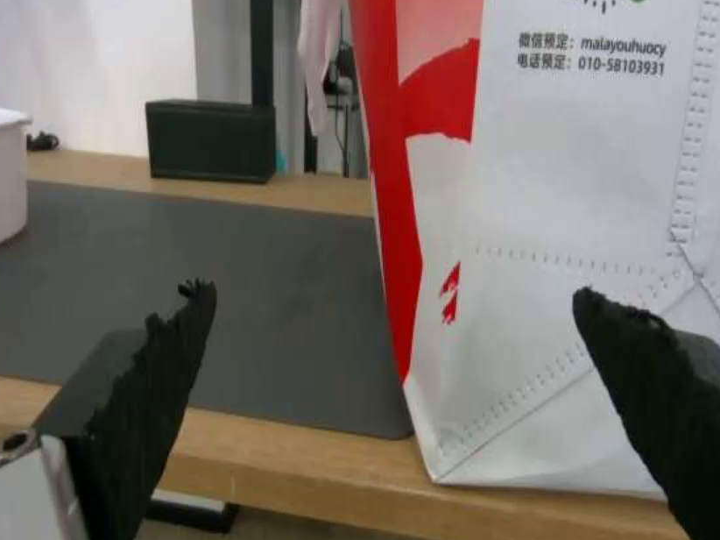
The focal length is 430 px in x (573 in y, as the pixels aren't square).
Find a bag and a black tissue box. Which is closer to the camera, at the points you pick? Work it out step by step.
Bag: at (571, 133), depth: about 17.7 cm
Black tissue box: at (200, 140), depth: about 71.9 cm
Compare the depths: 17.7 < 71.9
Closer to the camera: bag
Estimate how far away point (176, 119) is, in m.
0.708
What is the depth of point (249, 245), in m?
0.467
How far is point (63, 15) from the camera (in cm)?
83.0
